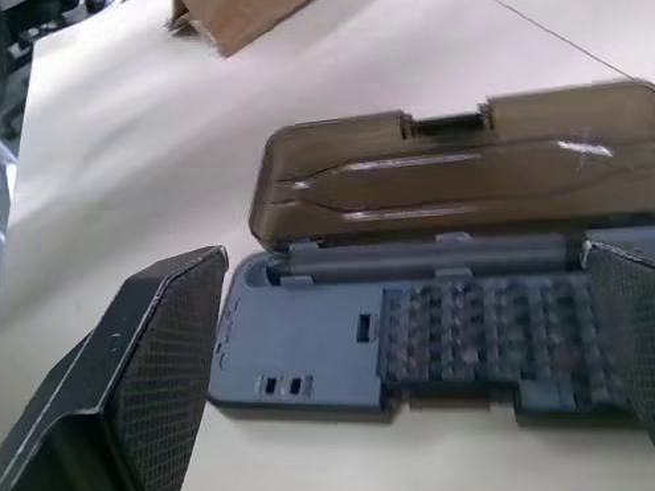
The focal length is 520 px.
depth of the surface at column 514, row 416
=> It's about 19.3 centimetres away.
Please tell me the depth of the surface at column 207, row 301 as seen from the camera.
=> The surface at column 207, row 301 sits about 9.1 centimetres away.
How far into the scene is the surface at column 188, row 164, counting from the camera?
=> Roughly 36.0 centimetres from the viewpoint.
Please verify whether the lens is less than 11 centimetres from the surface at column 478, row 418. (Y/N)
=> N
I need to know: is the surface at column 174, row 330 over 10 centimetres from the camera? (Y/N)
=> N
